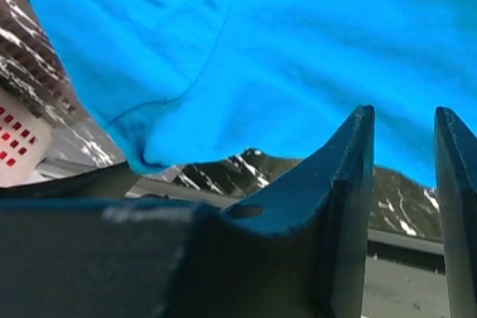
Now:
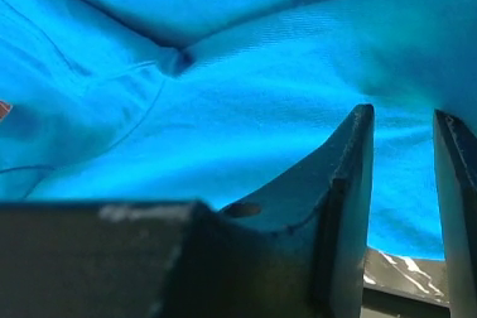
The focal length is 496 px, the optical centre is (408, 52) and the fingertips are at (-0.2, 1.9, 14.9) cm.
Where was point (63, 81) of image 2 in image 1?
[137, 14]
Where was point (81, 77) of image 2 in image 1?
[153, 8]
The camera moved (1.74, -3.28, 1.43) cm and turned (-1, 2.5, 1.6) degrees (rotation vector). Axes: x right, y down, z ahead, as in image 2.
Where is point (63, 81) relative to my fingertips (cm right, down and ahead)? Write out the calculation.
Match in image 1: (137, 14)
Lens distortion: small
Without the rotation = (137, 14) rotated by (1, -2.5, -1.6) degrees = (107, 12)
Disparity in y = 12 - 81 = -69 px
Pixels from centre = 12 - 52 = -40 px
Depth = (focal length · move down - pixels from centre · move ahead) / disparity = (496 · (-3.28) - (-40) · 1.43) / (-69) = (-1626.88 - (-57.2)) / (-69) = -1569.68 / (-69) = 22.7 cm
Right of the camera ≈ -16.0 cm
Down from the camera ≈ 1.4 cm
From the fingertips = (right, down, depth) - fingertips = (-16.0, 1.4, 22.7) - (-0.2, 1.9, 14.9) = (-15.8, -0.5, 7.8) cm
Between the fingers? no
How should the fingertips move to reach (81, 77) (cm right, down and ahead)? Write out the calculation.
Match in image 1: (153, 8)
Lens distortion: small
Without the rotation = (153, 8) rotated by (1, -2.5, -1.6) degrees = (123, 6)
Disparity in y = 6 - 77 = -71 px
Pixels from centre = 6 - 52 = -46 px
Depth = (focal length · move down - pixels from centre · move ahead) / disparity = (496 · (-3.28) - (-46) · 1.43) / (-71) = (-1626.88 - (-65.78)) / (-71) = -1561.1 / (-71) = 22.0 cm
Right of the camera ≈ -14.7 cm
Down from the camera ≈ 1.1 cm
From the fingertips = (right, down, depth) - fingertips = (-14.7, 1.1, 22.0) - (-0.2, 1.9, 14.9) = (-14.5, -0.8, 7.1) cm
Between the fingers? no
